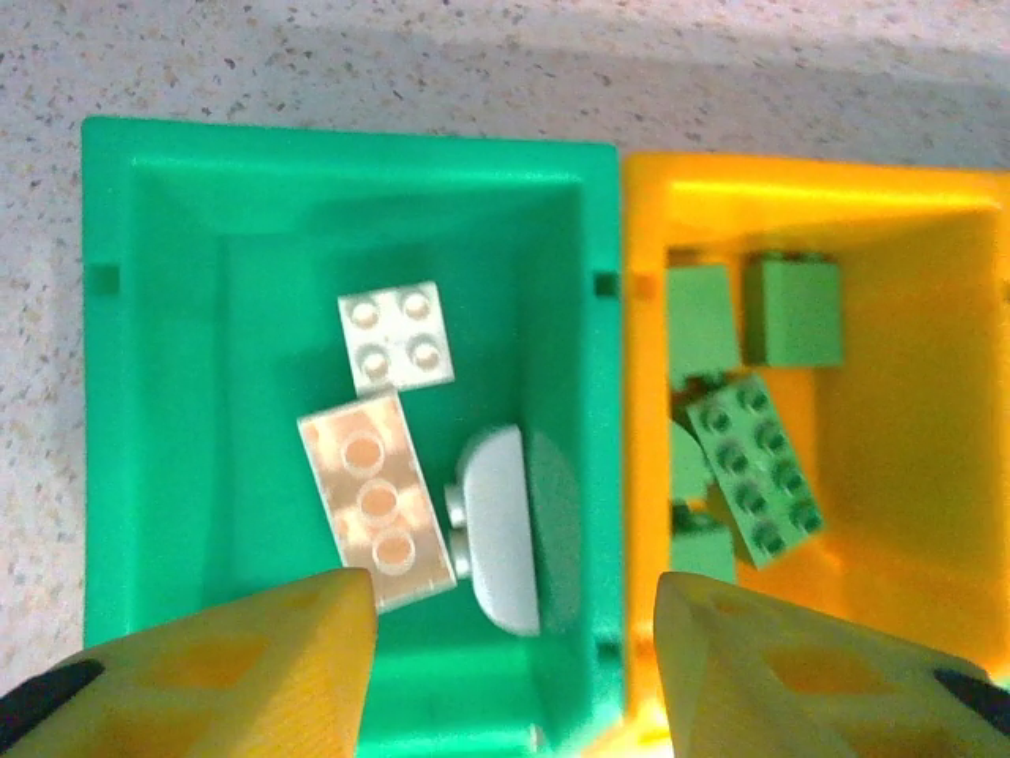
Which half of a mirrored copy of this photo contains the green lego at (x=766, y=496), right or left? left
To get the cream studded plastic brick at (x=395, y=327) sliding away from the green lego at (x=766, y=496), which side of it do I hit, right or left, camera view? right
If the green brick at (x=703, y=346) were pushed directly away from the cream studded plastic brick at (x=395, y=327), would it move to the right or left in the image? right
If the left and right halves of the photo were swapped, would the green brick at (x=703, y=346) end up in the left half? yes
